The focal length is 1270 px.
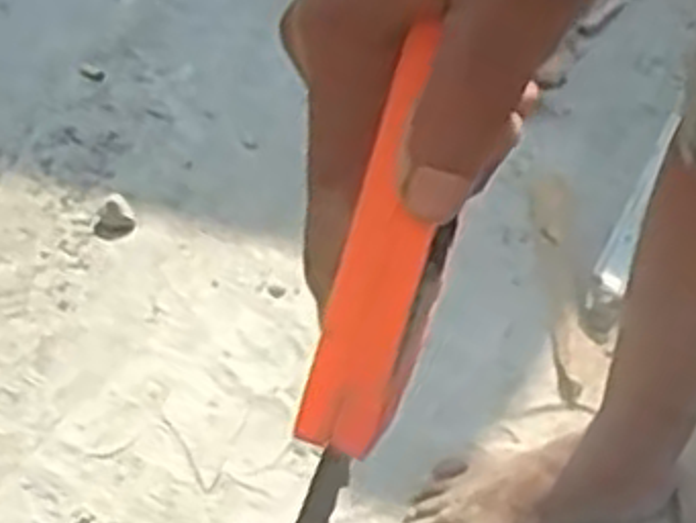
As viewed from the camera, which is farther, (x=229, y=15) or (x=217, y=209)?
(x=229, y=15)

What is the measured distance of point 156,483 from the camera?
1.04 metres

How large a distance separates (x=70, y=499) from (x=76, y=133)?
43.1cm

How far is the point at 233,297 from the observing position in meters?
1.19

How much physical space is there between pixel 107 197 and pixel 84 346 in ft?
0.59

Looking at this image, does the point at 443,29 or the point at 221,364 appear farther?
the point at 221,364

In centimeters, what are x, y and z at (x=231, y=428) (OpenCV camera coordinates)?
(-10.1, 14.4, 108.7)

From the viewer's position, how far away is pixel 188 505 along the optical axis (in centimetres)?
103.3

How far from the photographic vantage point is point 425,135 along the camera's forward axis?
327 mm

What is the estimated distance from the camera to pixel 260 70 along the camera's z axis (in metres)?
1.37

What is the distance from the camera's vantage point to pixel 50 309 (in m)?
1.16

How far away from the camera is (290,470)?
3.489ft

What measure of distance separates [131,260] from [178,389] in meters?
0.16

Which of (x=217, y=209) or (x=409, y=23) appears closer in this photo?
(x=409, y=23)

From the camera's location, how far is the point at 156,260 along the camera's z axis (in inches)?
47.79

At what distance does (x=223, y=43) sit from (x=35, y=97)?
21.2 cm

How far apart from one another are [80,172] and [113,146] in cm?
4.9

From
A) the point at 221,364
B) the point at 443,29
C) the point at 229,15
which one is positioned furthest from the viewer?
the point at 229,15

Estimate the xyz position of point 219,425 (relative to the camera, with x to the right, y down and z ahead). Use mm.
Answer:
(-112, 142, 1088)

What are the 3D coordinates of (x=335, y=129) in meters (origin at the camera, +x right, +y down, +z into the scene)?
(-0.003, -0.035, 0.346)

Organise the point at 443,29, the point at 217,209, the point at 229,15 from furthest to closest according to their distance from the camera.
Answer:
the point at 229,15
the point at 217,209
the point at 443,29

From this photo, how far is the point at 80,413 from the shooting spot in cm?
108.1

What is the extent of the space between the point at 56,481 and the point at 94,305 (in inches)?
7.47
